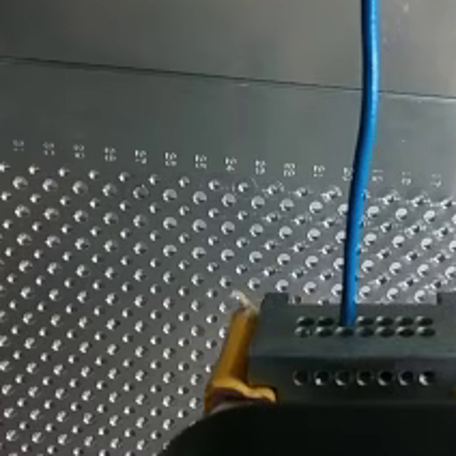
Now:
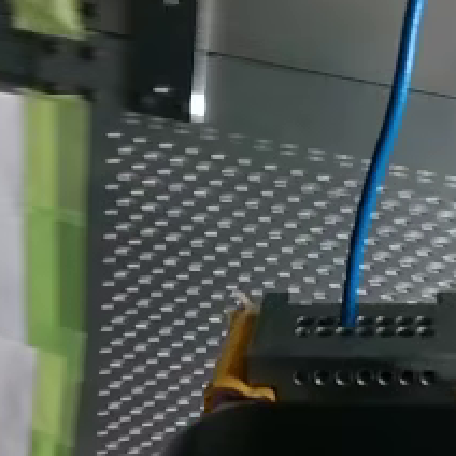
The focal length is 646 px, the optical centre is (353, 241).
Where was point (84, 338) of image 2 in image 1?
out of view
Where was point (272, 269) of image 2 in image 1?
[85, 284]
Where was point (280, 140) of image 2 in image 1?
[70, 144]
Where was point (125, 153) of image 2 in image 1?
out of view
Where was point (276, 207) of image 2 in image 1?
[78, 217]
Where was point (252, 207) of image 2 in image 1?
[52, 219]
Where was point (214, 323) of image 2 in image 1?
[31, 349]
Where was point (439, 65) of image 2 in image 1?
[227, 50]
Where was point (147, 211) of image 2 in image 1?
out of view
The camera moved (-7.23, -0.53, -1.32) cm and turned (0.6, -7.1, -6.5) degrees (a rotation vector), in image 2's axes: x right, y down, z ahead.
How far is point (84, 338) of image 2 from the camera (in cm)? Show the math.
In image 1: out of view, so can't triangulate
Estimated depth ≈ 54.0 cm
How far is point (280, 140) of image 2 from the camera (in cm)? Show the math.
In image 1: (70, 144)
Lens distortion: small
Corrected for the turn = (70, 144) rotated by (-0.6, 7.1, 6.5) degrees = (173, 129)
Parallax in x = 173 − 280 = -107 px
Pixels from centre = 173 − 353 = -180 px
Depth = (focal length × move right − pixels from centre × move ahead) ÷ parallax = (646 × (-7.23) − (-180) × (-1.32)) ÷ (-107) = (-4670.58 − 237.6) ÷ (-107) = -4908.18 ÷ (-107) = 45.9 cm
